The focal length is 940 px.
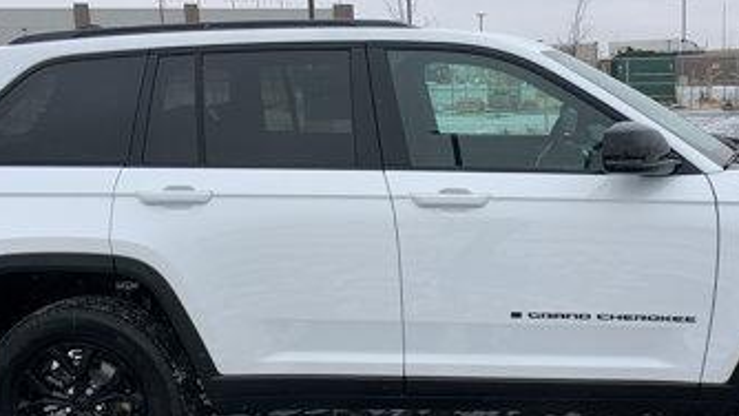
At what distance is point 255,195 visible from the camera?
3677 mm

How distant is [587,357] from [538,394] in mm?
242

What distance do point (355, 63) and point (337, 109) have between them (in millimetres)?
202

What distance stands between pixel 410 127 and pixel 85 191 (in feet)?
4.26

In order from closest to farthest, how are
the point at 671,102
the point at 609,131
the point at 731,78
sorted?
1. the point at 609,131
2. the point at 671,102
3. the point at 731,78

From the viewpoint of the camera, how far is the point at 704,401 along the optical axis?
140 inches

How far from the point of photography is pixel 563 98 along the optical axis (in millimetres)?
3666

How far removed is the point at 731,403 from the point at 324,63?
2.09 metres

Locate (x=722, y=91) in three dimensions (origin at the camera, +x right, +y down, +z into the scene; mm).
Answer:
(15488, -5106, 40849)

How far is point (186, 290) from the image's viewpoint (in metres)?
3.75

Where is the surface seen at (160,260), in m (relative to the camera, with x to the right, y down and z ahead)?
(-0.81, 0.21, 3.74)

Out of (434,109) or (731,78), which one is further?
(731,78)

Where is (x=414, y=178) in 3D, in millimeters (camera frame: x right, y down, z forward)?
(176, -113, 3615)

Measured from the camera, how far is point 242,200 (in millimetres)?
3678

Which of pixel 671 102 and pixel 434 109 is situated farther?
pixel 671 102

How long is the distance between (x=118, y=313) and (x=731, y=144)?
8.94 ft

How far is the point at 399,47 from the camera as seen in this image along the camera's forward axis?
150 inches

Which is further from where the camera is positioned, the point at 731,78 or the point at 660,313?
the point at 731,78

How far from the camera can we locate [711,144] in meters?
3.82

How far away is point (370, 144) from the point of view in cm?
370

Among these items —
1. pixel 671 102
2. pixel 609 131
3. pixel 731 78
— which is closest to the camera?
pixel 609 131

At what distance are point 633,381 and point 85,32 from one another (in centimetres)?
268

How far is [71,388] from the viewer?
12.9ft
